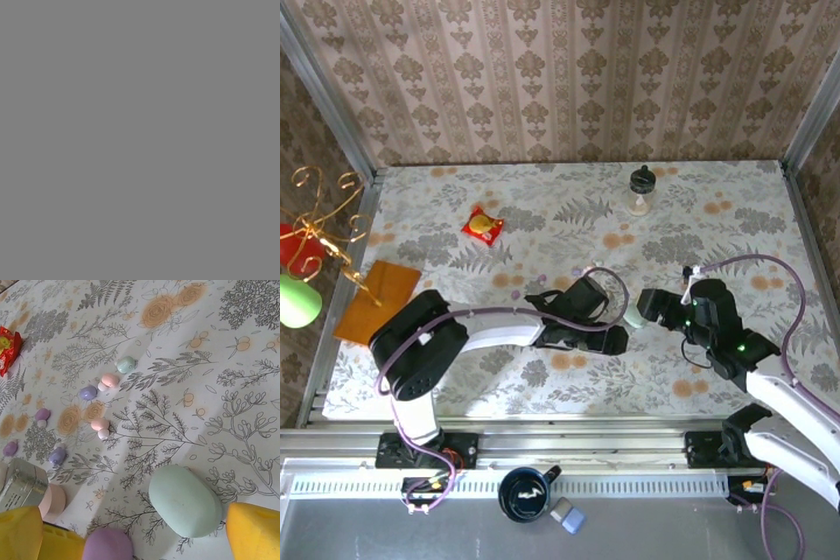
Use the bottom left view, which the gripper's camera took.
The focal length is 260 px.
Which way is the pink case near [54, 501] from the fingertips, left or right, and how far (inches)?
Estimate: 3.2 in to the left.
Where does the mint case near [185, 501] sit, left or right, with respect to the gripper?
It's right for the mint case near [185, 501].
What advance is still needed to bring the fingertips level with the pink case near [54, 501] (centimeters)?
13.9 cm along the approach axis.
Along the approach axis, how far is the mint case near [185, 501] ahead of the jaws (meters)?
0.074 m forward.
